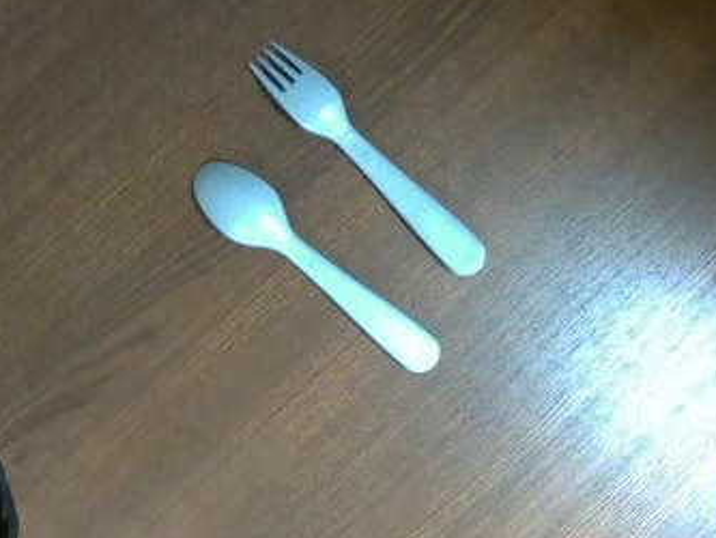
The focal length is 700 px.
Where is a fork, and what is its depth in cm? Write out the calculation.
Location: (295, 82)
Edge pixels: (262, 51), (478, 267)
Size in the image = sqrt((478 - 262)^2 + (267 - 51)^2) = 305 px
True size: about 15.9 cm
Depth = focal length * true size / size in the image = 700 * 15.9 / 305 = 36.5 cm
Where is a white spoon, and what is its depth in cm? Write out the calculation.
Location: (237, 199)
Edge pixels: (201, 168), (420, 372)
Size in the image = sqrt((420 - 201)^2 + (372 - 168)^2) = 299 px
True size: about 15.8 cm
Depth = focal length * true size / size in the image = 700 * 15.8 / 299 = 37.0 cm
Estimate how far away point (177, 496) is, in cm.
37.3
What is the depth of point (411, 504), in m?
0.389
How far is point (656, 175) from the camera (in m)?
0.387
